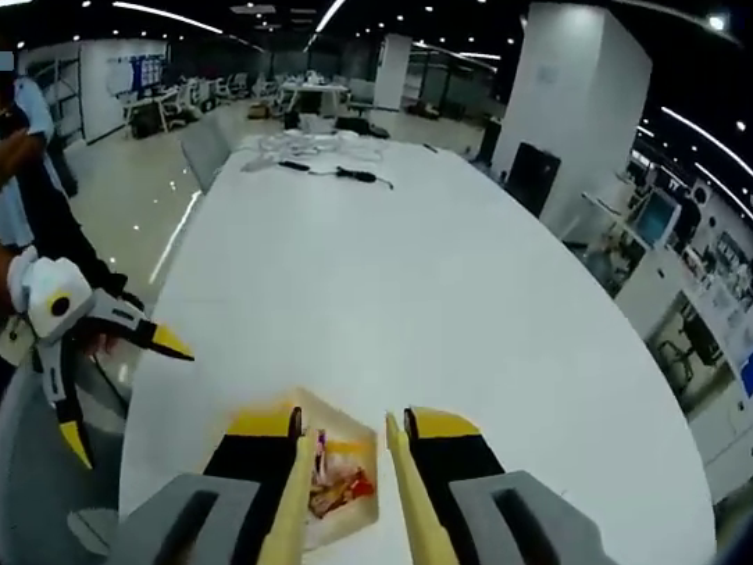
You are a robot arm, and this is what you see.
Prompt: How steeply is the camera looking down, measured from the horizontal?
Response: 41 deg

